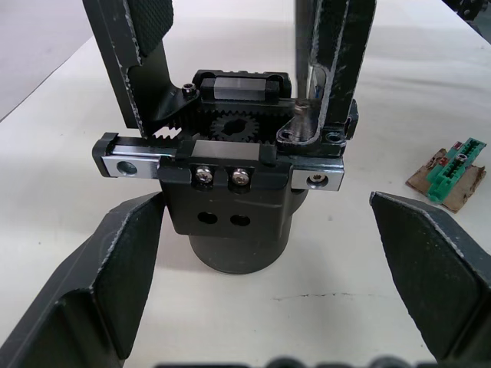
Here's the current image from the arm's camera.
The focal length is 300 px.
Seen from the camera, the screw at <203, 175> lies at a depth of 8.1 centimetres.
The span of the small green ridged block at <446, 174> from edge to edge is 1.4 centimetres.
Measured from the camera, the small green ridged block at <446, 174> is 14.8 centimetres away.
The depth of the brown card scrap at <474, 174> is 15.9 centimetres.
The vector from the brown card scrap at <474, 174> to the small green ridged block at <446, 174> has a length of 2.5 centimetres.
